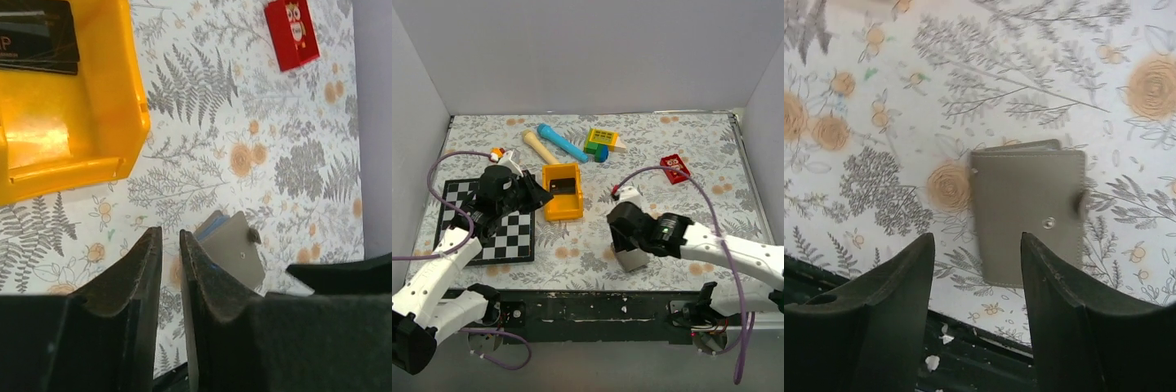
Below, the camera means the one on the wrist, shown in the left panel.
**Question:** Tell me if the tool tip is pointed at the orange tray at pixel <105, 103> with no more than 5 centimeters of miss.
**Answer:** No

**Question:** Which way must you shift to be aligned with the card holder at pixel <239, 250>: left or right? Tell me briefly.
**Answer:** Right, no doubt.

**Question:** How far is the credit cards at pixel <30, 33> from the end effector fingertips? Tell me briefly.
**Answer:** 25 centimeters away.

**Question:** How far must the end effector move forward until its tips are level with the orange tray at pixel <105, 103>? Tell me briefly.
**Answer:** Around 18 centimeters to go.

